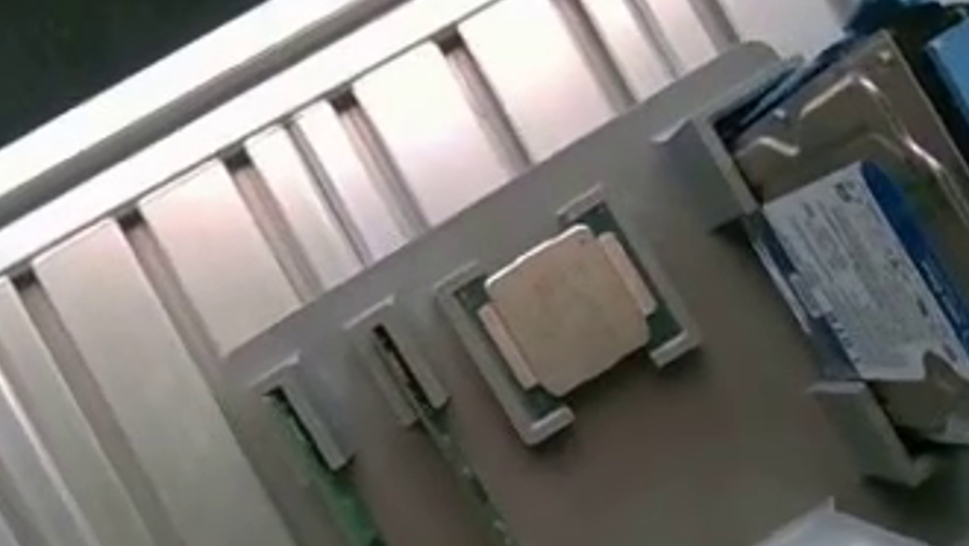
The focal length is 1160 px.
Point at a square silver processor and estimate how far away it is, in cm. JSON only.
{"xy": [571, 303], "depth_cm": 35.8}
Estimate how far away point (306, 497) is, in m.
0.375
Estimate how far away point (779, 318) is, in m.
0.373
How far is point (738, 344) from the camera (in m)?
0.373
